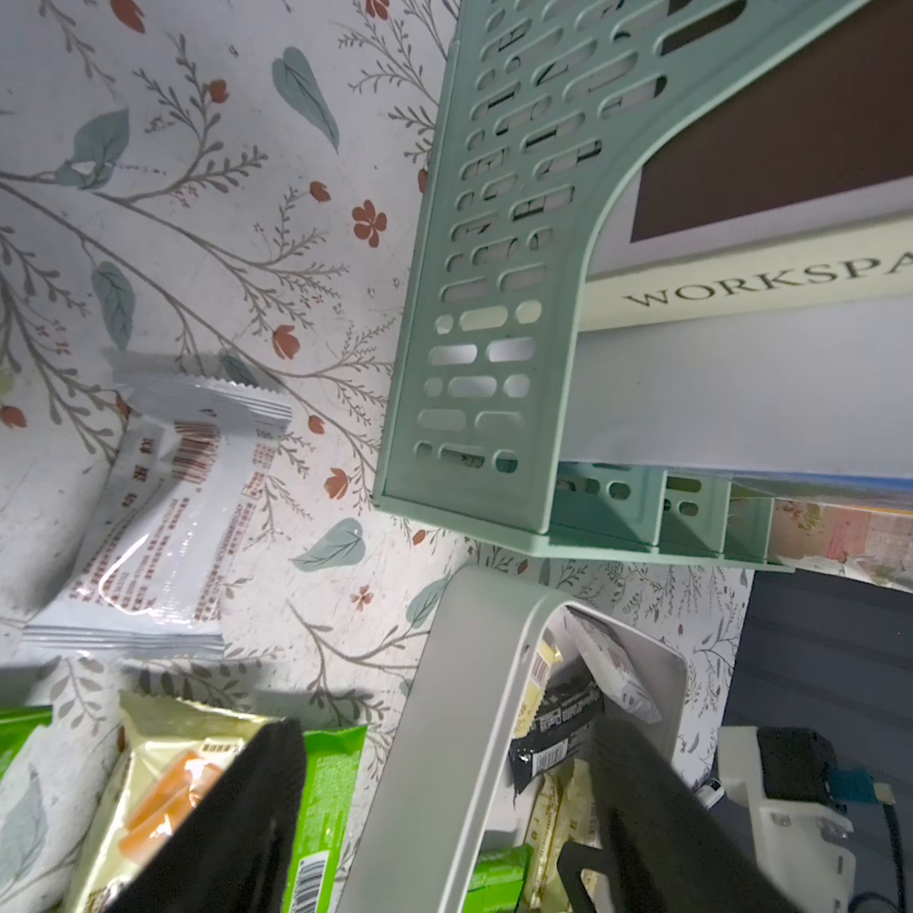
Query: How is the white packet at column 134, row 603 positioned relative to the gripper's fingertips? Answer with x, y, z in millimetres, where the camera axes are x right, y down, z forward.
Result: -89, -11, 53
